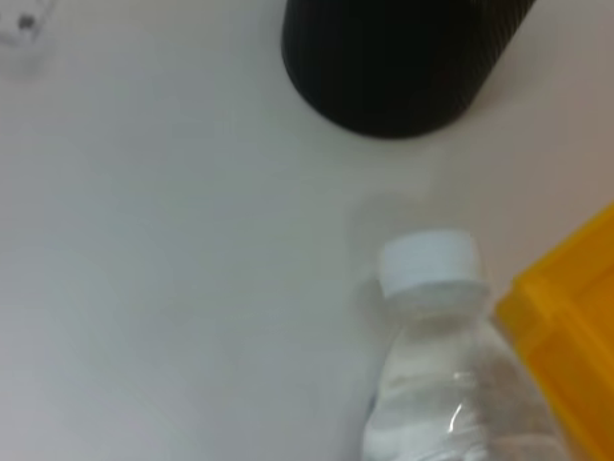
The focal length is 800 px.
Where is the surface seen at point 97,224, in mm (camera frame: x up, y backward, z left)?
(2, -274, 71)

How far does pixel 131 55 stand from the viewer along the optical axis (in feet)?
0.983

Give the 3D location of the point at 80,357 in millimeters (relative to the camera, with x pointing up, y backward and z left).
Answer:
(-40, -256, 72)

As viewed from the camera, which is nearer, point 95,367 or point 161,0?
point 95,367

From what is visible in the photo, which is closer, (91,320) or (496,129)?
(91,320)

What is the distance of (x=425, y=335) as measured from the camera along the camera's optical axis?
0.235m

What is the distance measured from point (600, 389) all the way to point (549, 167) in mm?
107

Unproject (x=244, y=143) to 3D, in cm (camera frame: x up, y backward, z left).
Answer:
(3.1, -29.2, 2.3)

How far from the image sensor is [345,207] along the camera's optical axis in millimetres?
288

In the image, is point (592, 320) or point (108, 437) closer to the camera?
point (108, 437)

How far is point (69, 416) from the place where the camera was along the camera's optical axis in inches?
9.80

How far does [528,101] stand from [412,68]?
0.074 meters

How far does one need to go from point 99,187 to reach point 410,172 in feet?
0.364

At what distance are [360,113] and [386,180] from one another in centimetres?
2.6

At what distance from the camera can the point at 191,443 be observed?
0.251 metres

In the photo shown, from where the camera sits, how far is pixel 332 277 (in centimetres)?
27.7

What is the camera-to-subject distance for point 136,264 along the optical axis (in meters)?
0.270

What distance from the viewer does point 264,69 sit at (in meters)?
0.304

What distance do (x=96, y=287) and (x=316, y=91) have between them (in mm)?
102

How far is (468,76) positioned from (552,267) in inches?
3.13

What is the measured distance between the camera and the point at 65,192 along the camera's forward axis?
277 millimetres
